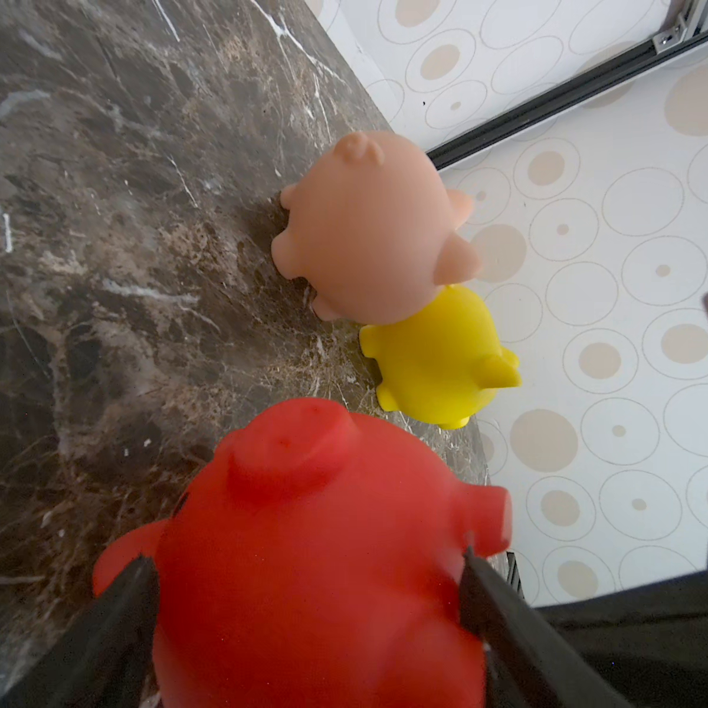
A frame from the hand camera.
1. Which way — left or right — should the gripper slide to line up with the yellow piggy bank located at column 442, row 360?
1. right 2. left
1.
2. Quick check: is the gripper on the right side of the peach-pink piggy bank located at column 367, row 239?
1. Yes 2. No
2.
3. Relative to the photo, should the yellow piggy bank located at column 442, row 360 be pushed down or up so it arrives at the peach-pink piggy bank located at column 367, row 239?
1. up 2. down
1.
